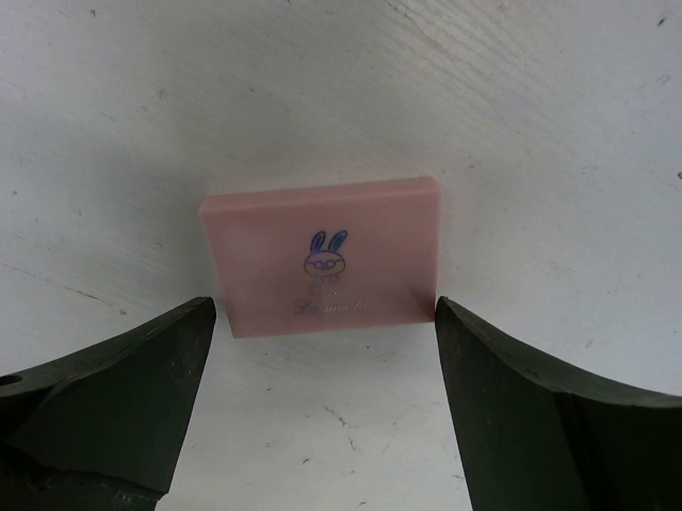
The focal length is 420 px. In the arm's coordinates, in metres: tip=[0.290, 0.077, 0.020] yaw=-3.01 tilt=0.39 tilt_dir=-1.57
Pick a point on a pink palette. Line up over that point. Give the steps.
Pink palette: at (327, 258)
Where the gripper would land: (323, 308)
Error right in the picture ≈ 0.002 m
Error up in the picture ≈ 0.022 m
Picture right, in the arm's axes = (cos(yaw), sin(yaw)) = (cos(-3.01), sin(-3.01)) = (-0.991, -0.131)
Picture up, in the arm's axes = (-sin(yaw), cos(yaw)) = (0.131, -0.991)
Move = error right × picture right + error up × picture up = 0.002 × (-0.991, -0.131) + 0.022 × (0.131, -0.991) = (0.001, -0.022) m
Goal = tip + move = (0.290, 0.077) + (0.001, -0.022) = (0.291, 0.055) m
Distance to move = √(0.001² + (-0.022)²) = 0.022 m
Lined up to begin with (within 0.02 m)? 0.022 ≥ 0.02, so no
